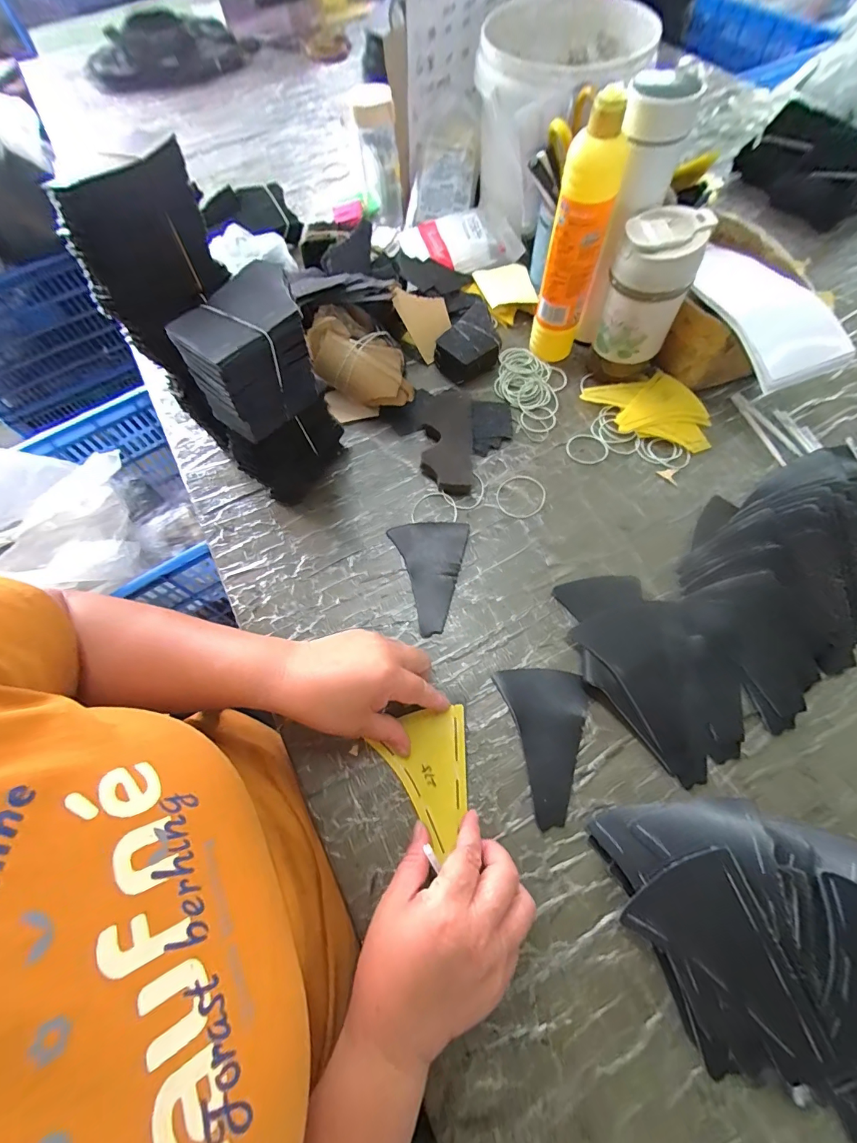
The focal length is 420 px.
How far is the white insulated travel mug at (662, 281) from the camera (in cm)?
45.3
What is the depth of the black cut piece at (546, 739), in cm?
36.2
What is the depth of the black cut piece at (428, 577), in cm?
43.5
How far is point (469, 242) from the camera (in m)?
0.61
